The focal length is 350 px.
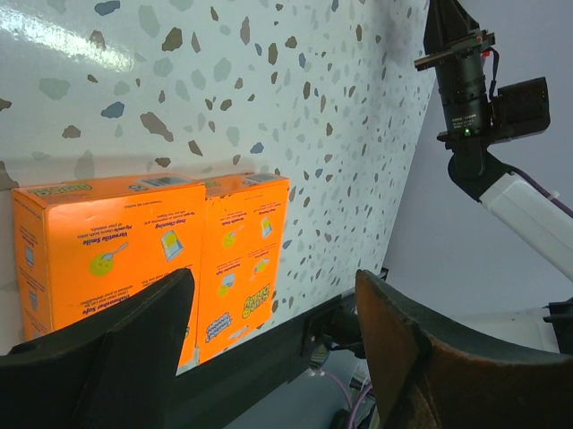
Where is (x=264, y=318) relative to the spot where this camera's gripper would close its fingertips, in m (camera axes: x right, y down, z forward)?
(-0.021, 0.082, 0.219)

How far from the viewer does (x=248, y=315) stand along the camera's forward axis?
340 millimetres

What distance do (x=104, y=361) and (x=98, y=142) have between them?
0.180m

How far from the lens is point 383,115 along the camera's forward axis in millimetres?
585

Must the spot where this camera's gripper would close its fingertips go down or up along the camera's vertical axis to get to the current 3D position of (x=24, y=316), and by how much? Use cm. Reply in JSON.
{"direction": "down", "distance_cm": 3.5}

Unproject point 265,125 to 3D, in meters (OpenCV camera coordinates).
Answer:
(-0.026, -0.091, 0.344)

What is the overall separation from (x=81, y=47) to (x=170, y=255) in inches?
5.24

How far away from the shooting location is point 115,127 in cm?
22.3

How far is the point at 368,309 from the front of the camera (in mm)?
124

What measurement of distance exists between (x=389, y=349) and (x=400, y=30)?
22.51 inches

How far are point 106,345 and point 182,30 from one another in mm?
231

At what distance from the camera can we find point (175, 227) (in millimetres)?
231

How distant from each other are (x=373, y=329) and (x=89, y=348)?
0.274 feet

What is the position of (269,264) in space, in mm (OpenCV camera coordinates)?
(-22, 47, 344)

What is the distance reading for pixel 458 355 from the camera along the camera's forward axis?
6.2 cm

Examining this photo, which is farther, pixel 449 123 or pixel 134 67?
pixel 449 123

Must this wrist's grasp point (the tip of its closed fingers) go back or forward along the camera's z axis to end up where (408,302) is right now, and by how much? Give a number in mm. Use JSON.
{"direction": "back", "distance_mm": 45}

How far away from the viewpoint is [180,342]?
5.12 inches

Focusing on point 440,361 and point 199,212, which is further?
point 199,212

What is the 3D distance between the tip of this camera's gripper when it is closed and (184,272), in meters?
0.036

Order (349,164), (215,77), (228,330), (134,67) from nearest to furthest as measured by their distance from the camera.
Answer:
1. (134,67)
2. (215,77)
3. (228,330)
4. (349,164)

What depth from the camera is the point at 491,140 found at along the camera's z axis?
45.1cm

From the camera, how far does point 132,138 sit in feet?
0.770

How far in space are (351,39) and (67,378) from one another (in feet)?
1.505

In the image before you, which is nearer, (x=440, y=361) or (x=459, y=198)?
(x=440, y=361)

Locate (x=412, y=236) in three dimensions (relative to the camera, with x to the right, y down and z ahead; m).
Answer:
(0.290, 0.046, 0.842)

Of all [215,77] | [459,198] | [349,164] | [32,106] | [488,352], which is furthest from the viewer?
[459,198]
